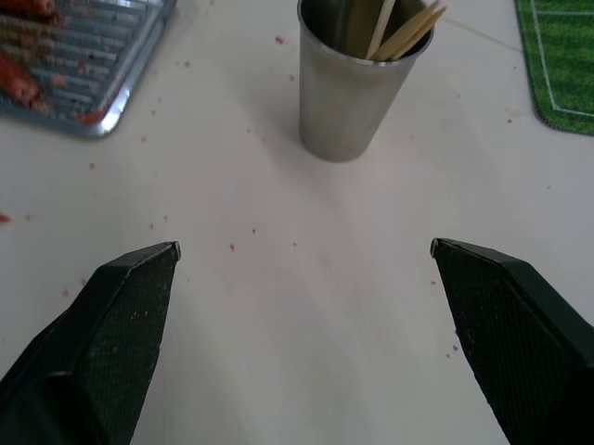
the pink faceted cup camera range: not found
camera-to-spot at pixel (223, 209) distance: 8.6 inches
